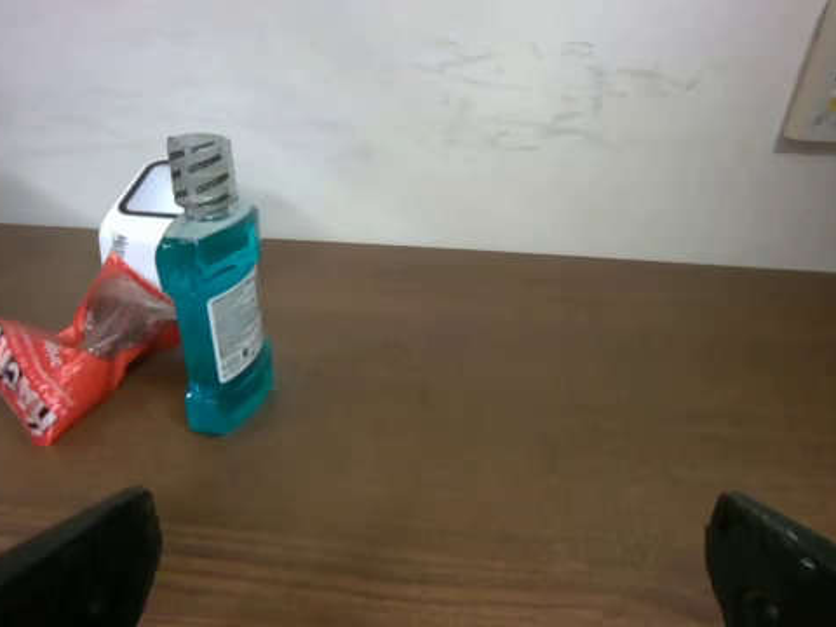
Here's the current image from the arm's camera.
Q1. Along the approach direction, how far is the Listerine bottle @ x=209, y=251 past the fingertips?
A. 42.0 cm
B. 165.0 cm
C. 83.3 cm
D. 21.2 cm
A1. D

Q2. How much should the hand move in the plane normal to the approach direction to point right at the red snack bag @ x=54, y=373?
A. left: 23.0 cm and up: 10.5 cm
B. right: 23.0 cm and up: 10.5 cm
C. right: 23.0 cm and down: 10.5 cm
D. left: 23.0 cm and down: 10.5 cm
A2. D

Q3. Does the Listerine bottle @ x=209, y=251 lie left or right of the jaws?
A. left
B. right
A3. A

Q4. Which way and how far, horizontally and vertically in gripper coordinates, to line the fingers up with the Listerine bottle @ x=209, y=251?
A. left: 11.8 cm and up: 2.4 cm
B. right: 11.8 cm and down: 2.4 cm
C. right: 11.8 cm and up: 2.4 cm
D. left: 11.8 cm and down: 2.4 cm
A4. D

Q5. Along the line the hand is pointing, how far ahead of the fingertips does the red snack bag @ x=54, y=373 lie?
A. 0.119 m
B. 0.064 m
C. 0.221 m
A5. C

